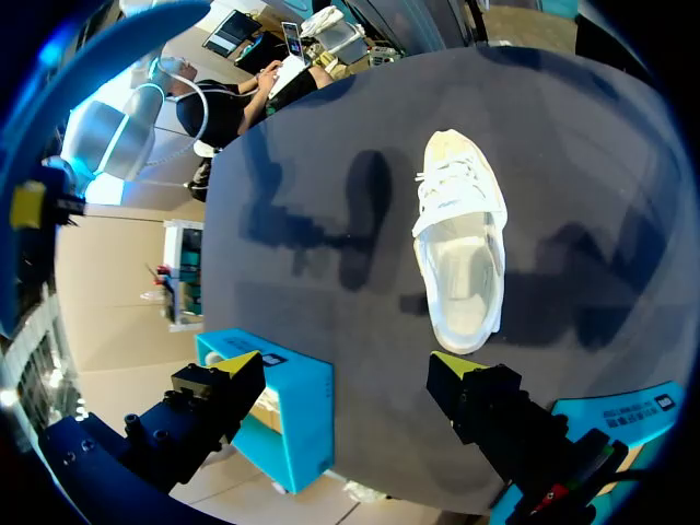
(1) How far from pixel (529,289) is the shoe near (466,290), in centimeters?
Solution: roughly 10.5 cm
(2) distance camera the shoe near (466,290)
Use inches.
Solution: roughly 9.8 in
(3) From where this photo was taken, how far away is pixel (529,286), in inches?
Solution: roughly 9.4 in
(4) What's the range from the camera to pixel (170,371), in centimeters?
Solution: roughly 175.4 cm
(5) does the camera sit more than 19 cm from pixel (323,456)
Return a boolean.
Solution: true
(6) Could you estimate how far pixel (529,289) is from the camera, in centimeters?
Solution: roughly 24.0 cm
